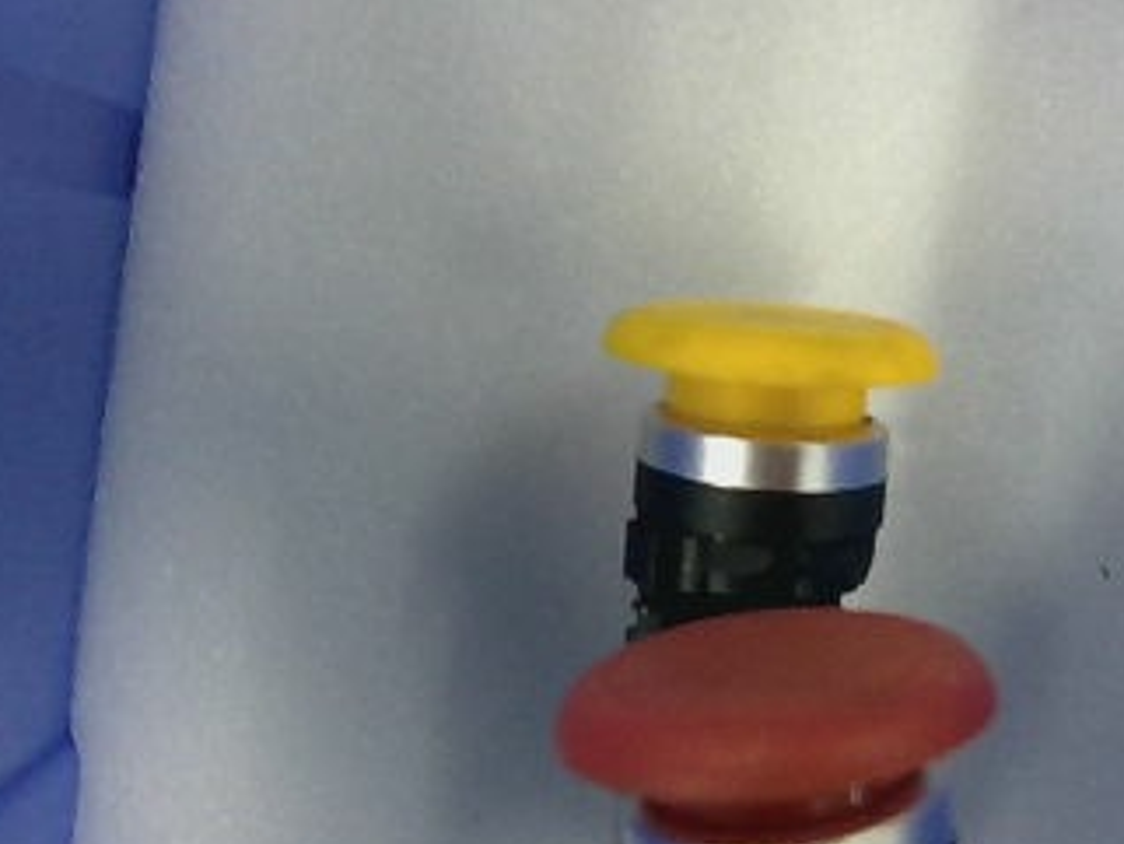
Query: Scanning the image from left to right, is the foam passed before the yellow button at 754,365?
Result: Yes
Query: Sliding the foam straight sideways in the image until it meets the yellow button at 754,365, which direction would it travel: left or right?
Result: Right
Query: Which half of the photo would a careless crop have to discard to lose the red button at 761,716, left or right?
Result: Right
